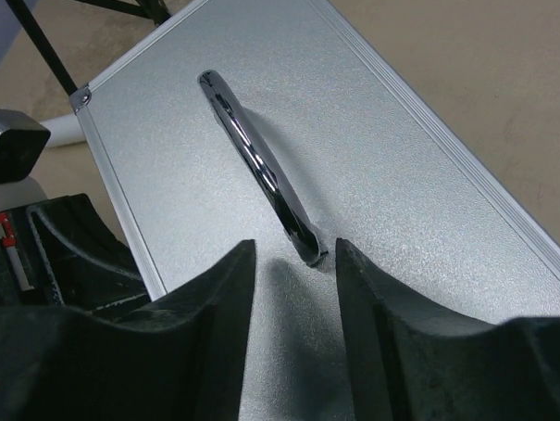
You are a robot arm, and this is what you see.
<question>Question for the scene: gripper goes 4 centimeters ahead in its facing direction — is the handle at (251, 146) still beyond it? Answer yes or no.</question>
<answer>no</answer>
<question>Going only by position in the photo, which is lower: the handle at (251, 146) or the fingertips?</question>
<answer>In the photo, the fingertips appear lower than the handle at (251, 146).</answer>
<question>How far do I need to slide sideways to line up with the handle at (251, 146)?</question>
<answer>Around 16 millimeters to the left.</answer>
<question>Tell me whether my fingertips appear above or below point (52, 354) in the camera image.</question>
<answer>In the camera image, the fingertips are above point (52, 354).</answer>
